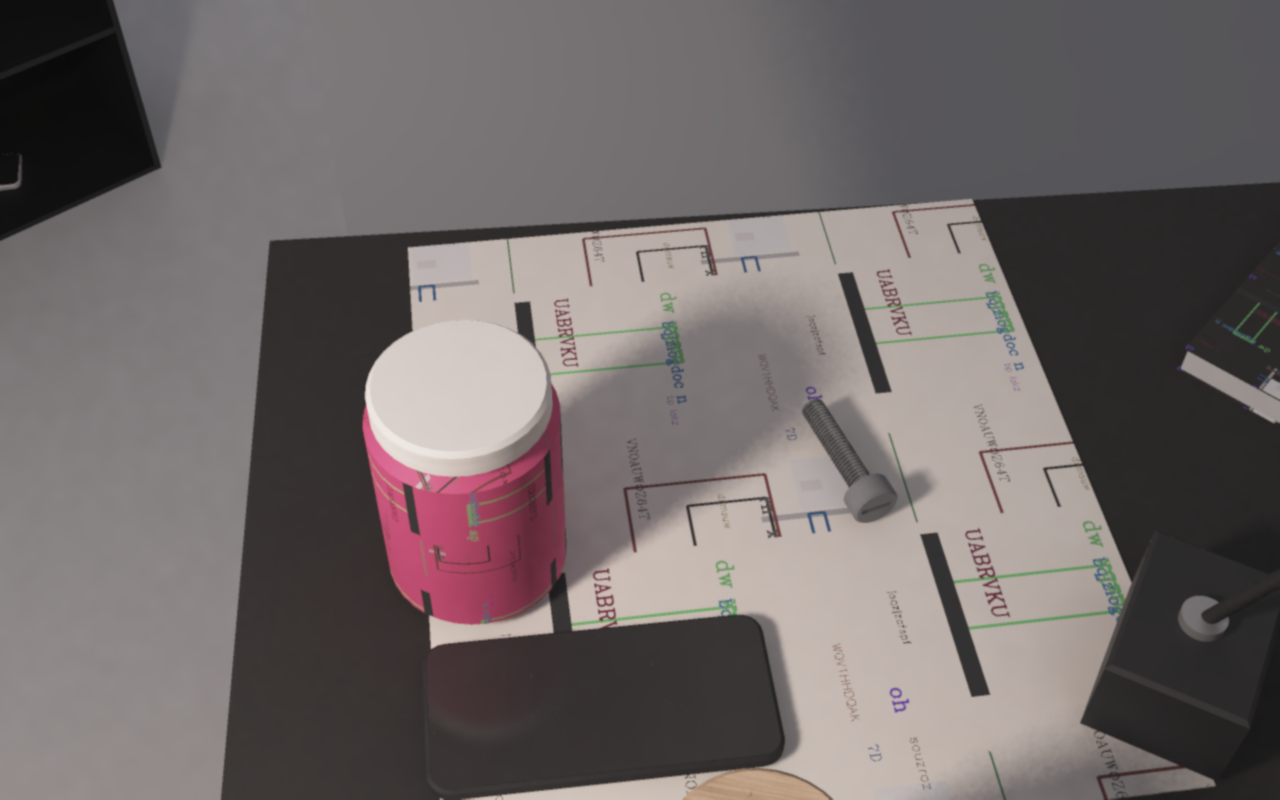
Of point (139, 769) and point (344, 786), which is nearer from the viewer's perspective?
point (344, 786)

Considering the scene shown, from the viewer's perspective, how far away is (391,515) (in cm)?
63.9

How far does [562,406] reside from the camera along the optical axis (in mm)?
769

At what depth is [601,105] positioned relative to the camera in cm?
125.3

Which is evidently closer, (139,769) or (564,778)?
(564,778)

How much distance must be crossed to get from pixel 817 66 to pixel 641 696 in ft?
2.38

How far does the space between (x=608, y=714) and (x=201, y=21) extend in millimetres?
2033

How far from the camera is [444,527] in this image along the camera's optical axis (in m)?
0.62

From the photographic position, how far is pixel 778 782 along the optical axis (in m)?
0.50

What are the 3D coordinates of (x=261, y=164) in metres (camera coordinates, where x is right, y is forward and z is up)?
(-0.539, 2.201, 0.335)

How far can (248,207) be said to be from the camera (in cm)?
214.1

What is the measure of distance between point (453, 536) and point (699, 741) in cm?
13.2

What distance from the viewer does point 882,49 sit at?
48.72 inches

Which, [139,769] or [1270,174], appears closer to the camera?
[1270,174]

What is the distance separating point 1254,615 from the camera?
63.6 centimetres

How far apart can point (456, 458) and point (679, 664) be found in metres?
0.14

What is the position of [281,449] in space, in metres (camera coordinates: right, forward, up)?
(-0.174, 0.750, -0.024)
